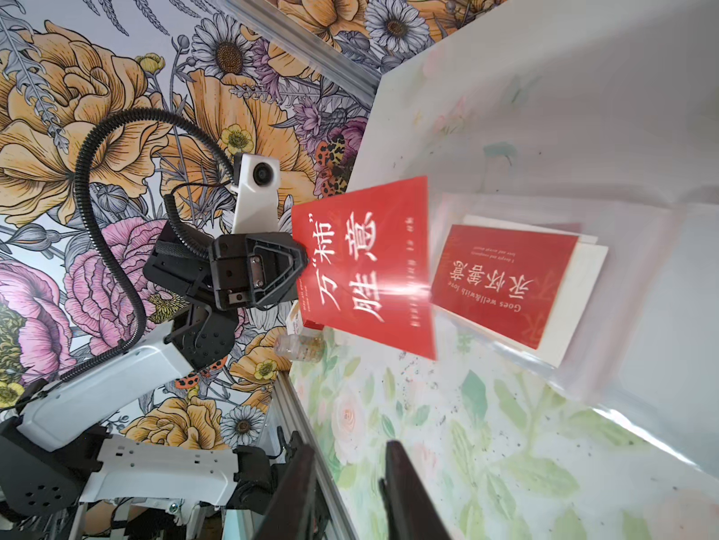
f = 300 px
How far is the cream card located at x=580, y=299 from me, looking through this camera? Answer in cm. No need to be exact. Number only.

24

is the camera less than 37 centimeters away from the surface at x=380, y=126

no

Depth to the surface at x=41, y=425, please. Answer in cm. No need to be exact. Number only.

31

